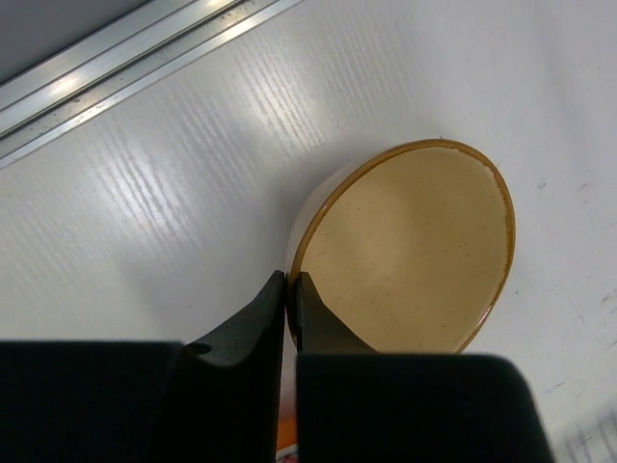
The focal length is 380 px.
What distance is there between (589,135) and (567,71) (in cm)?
4.2

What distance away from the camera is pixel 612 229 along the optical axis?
0.251 metres

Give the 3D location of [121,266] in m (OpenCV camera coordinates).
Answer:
(-0.101, 0.018, 0.205)

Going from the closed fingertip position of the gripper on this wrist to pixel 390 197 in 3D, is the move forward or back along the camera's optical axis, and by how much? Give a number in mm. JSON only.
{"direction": "forward", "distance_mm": 36}

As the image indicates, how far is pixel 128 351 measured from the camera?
0.034 m

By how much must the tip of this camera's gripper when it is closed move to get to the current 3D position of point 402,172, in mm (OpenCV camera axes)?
(50, -46, 24)

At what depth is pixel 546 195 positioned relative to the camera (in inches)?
9.31

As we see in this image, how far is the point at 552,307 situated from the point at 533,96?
14.2 cm

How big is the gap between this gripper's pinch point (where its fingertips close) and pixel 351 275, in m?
0.051

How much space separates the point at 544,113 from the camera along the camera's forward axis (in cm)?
22.3

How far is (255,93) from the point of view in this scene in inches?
7.69

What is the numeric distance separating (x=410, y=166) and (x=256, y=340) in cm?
11.8

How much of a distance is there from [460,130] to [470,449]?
21.7 cm

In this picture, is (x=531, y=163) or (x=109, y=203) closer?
(x=109, y=203)

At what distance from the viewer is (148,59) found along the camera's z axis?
0.196m

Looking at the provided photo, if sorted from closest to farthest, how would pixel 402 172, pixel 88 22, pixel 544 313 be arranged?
pixel 402 172, pixel 88 22, pixel 544 313

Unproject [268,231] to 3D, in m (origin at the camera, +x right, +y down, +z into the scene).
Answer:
(-0.022, -0.001, 0.213)

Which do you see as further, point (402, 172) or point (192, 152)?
point (192, 152)

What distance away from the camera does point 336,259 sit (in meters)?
0.187

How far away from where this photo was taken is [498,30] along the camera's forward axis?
20.8cm

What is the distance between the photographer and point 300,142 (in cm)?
20.5

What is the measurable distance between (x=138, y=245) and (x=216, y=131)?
0.244 feet

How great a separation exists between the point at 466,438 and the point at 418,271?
175mm

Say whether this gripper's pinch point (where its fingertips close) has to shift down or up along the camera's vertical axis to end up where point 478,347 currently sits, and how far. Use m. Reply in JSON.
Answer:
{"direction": "down", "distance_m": 0.060}

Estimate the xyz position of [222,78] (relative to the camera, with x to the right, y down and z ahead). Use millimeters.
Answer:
(-43, -79, 191)

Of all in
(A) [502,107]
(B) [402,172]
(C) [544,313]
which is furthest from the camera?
(C) [544,313]

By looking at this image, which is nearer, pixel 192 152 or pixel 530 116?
pixel 192 152
